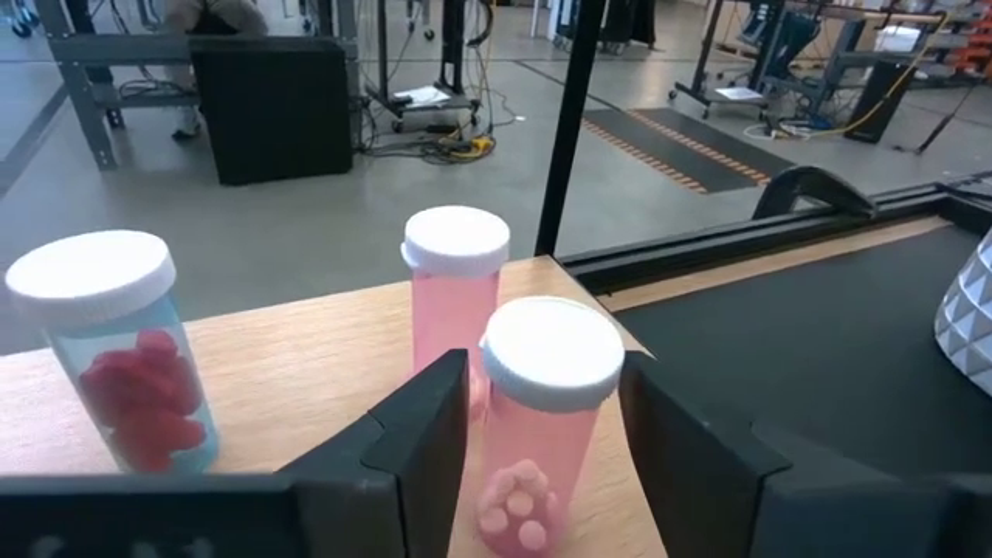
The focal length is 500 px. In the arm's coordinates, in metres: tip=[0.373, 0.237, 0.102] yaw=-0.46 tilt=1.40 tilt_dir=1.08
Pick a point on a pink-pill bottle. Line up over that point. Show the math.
Pink-pill bottle: at (535, 427)
Going straight down, the gripper lands at: (546, 371)
Offset right in the picture ≈ -0.004 m
Offset up in the picture ≈ -0.019 m
Picture right, in the arm's axes = (cos(yaw), sin(yaw)) = (cos(-0.46), sin(-0.46)) = (0.896, -0.444)
Picture up, in the arm's axes = (-sin(yaw), cos(yaw)) = (0.444, 0.896)
Move = offset right × picture right + offset up × picture up = -0.004 × (0.896, -0.444) + (-0.019) × (0.444, 0.896) = (-0.012, -0.015) m
Goal = tip + move = (0.373, 0.237) + (-0.012, -0.015) = (0.361, 0.222) m
Length of the move = √((-0.012)² + (-0.015)²) = 0.019 m
Lined up already (within 0.02 m)? 0.019 < 0.02, so yes
